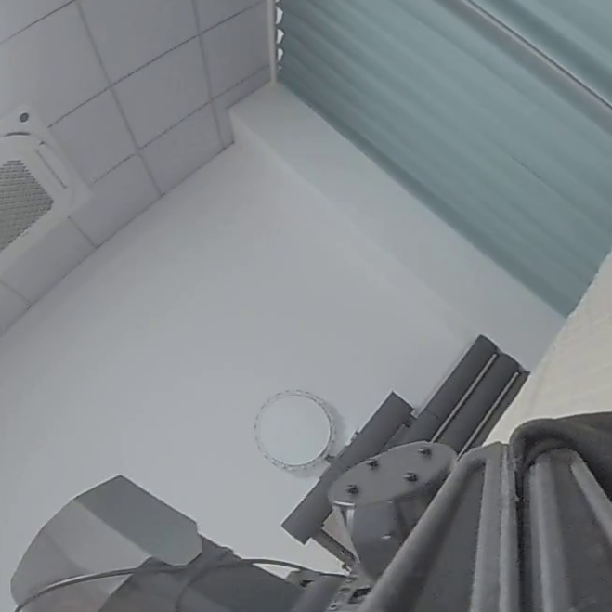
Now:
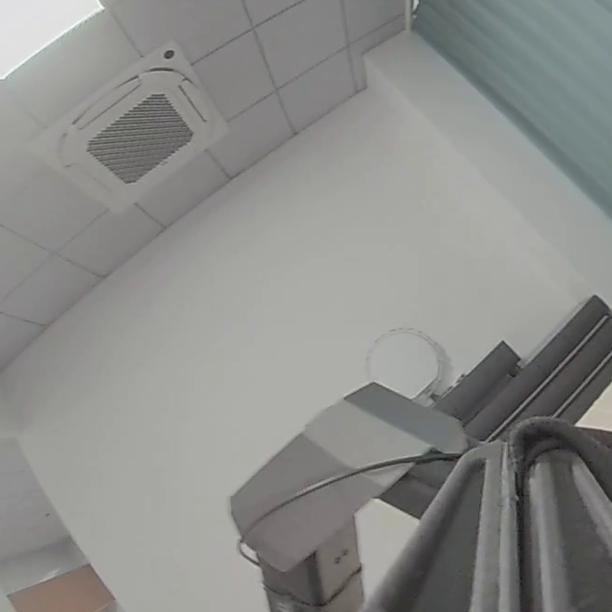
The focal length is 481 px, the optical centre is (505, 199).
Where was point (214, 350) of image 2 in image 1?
[94, 433]
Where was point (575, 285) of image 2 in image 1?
[460, 327]
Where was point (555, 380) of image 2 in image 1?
[454, 422]
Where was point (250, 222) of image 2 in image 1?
[120, 292]
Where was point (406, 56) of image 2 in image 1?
[271, 108]
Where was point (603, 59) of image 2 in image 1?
[465, 101]
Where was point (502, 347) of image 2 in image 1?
[393, 398]
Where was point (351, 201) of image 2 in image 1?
[224, 262]
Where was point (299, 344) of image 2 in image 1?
[183, 418]
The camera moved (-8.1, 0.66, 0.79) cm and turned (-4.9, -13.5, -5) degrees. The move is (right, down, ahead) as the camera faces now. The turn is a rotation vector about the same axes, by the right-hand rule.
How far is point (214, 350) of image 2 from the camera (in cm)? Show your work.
Same point in image 1: (94, 433)
Lens distortion: too large to triangulate
Depth by eye ≈ 284.1 cm
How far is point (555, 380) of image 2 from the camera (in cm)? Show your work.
Same point in image 1: (454, 422)
Lens distortion: too large to triangulate
Depth by eye ≈ 285.0 cm
